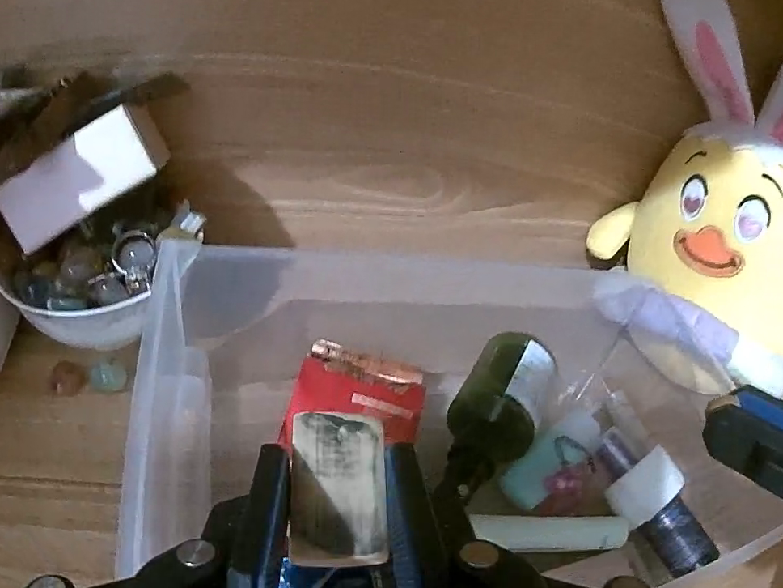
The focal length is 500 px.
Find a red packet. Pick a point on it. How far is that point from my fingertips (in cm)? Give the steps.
Where the fingertips would meet: pixel (338, 464), depth ≈ 13.1 cm
Red packet: pixel (369, 394), depth ≈ 20.9 cm
Forward = object depth - fingertip depth = 20.9 - 13.1 = 7.8 cm
Right of the fingertips ≈ 1.3 cm
Down from the fingertips ≈ -0.9 cm
Straight-line distance = √(forward² + right² + down²) = √(7.8² + 1.3² + (-0.9)²) = 8.0 cm
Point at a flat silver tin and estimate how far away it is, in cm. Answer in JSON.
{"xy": [338, 492], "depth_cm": 12.0}
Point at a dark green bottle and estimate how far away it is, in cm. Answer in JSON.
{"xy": [498, 394], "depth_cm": 20.3}
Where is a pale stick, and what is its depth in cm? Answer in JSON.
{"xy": [551, 532], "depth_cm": 18.7}
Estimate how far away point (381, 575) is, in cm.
15.4
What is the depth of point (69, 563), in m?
0.162
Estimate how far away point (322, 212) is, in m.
0.303
